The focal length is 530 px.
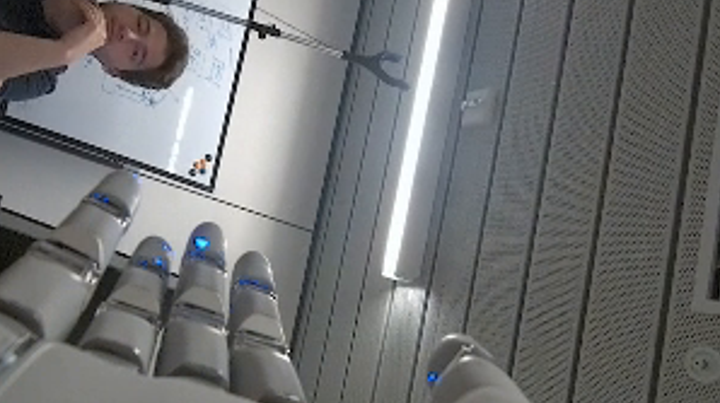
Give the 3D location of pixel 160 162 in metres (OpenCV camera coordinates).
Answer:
(-0.790, -0.137, 2.048)

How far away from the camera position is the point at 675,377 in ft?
4.27

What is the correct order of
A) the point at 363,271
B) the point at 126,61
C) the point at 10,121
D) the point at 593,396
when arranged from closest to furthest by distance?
the point at 126,61
the point at 593,396
the point at 10,121
the point at 363,271

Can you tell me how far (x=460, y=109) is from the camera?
212.6cm

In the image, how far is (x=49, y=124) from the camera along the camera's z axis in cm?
183.4

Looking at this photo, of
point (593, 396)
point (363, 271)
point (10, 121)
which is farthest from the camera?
point (363, 271)

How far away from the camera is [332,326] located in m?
2.39

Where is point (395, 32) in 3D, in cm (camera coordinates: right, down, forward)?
(14.5, -71.3, 259.6)

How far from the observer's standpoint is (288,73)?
264.7 centimetres

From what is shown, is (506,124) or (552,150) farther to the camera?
(506,124)

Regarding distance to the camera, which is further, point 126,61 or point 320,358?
point 320,358

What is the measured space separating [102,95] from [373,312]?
1.31 meters

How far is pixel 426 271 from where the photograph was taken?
2.02 m

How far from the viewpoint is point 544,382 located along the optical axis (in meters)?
1.54

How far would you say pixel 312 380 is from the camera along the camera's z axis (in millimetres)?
2396

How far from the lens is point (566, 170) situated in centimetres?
169.4

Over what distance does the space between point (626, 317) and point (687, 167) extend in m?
0.37

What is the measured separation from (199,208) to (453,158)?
1.13 meters

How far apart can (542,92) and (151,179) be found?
5.056 feet

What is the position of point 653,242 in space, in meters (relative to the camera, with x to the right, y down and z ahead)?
(0.728, 0.104, 1.438)

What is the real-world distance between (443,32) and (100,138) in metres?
1.35

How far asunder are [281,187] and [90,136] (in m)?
0.94

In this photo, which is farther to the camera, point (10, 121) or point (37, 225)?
point (10, 121)
